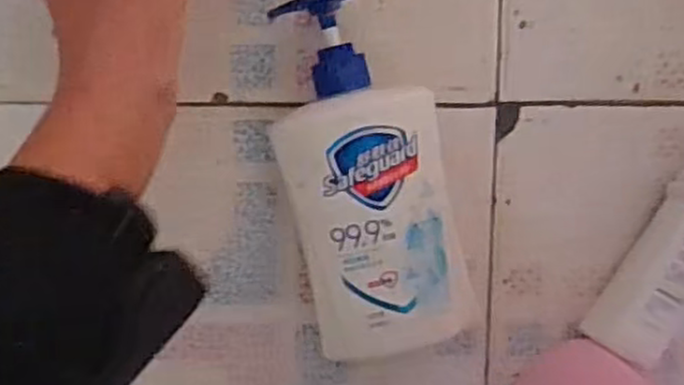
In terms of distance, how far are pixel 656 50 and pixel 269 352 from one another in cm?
29.0

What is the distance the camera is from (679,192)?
17.58 inches

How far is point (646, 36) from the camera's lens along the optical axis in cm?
45.2

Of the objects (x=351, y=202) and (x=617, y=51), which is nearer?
(x=351, y=202)

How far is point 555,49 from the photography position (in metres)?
0.45

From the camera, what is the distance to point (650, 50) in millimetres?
452

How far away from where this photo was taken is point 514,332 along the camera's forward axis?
0.46 meters

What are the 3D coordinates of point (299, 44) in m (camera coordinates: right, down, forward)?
(-0.024, -0.084, 0.428)

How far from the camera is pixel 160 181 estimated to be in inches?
16.84

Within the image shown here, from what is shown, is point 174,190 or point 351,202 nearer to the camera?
point 351,202

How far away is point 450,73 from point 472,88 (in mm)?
16

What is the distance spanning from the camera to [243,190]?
0.43 metres

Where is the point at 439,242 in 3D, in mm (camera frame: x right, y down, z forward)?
(52, 27, 401)

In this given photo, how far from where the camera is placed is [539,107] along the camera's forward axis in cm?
44.6

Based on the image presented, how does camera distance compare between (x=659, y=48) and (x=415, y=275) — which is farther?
(x=659, y=48)

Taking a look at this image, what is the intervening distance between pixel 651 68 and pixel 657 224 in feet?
0.30

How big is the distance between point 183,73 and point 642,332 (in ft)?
0.98

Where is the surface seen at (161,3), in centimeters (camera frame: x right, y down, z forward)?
(-7.1, -7.5, 29.4)

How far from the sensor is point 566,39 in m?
0.45

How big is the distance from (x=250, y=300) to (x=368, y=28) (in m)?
0.17
